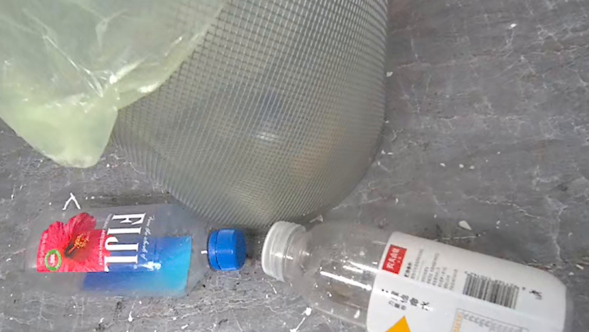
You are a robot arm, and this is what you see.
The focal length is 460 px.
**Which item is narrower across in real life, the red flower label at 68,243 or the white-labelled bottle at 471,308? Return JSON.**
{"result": "red flower label"}

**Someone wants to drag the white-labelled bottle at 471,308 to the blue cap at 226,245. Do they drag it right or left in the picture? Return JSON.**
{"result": "left"}

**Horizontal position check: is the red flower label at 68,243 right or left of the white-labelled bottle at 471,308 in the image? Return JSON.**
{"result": "left"}

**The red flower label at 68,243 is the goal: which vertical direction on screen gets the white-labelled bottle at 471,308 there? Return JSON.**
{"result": "up"}

